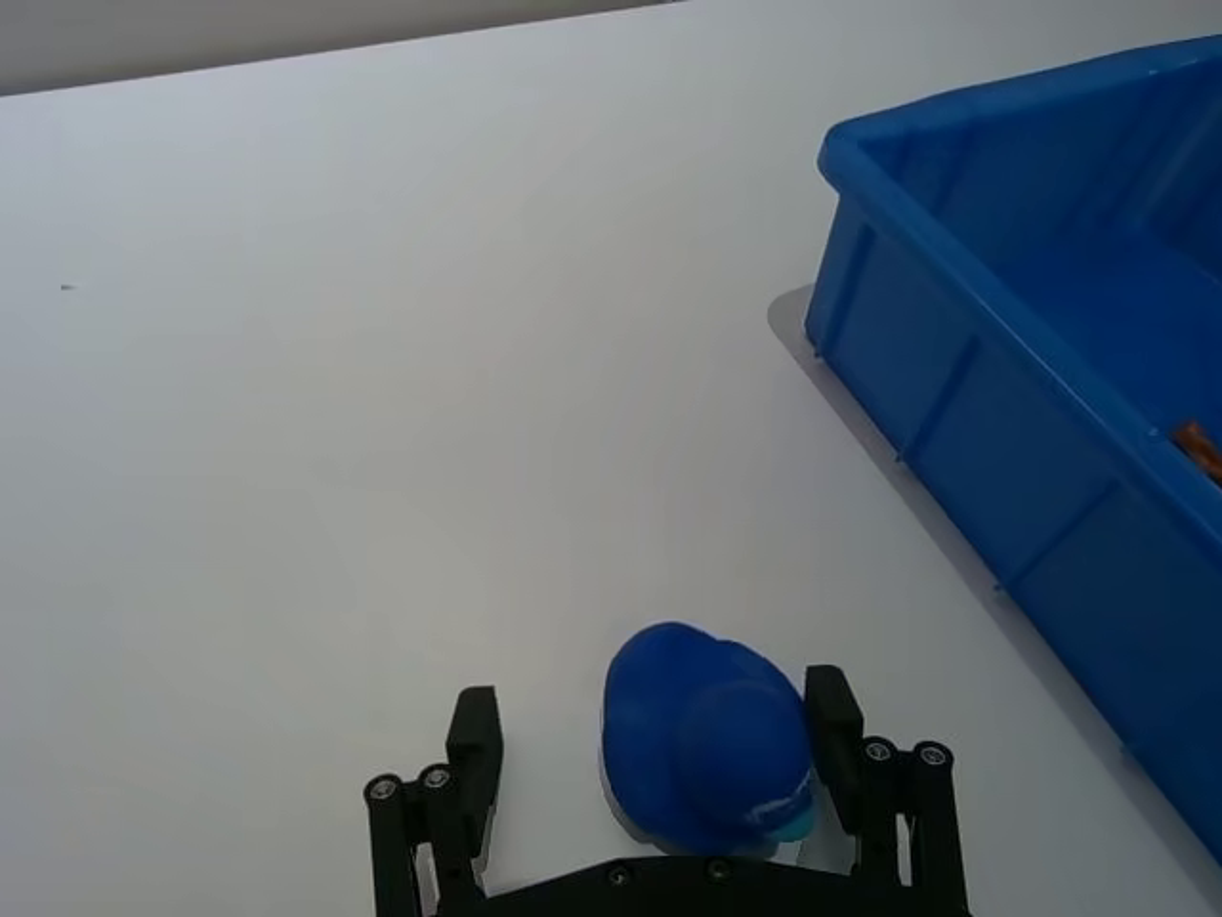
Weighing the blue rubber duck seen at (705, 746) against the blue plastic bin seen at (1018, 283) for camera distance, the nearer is the blue rubber duck.
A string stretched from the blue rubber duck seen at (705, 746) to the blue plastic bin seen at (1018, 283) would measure 211 mm.
